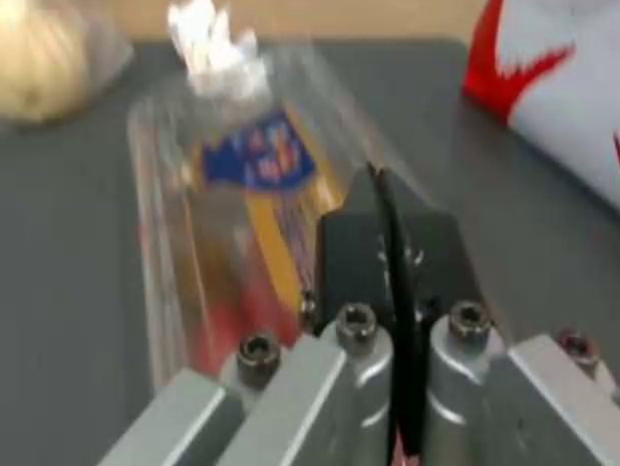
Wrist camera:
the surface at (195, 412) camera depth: 3.0 inches.
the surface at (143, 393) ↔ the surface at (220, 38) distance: 8.9 inches.
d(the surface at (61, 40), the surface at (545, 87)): 12.2 inches.
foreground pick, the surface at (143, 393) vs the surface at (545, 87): The surface at (143, 393).
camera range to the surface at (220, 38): 14.1 inches.
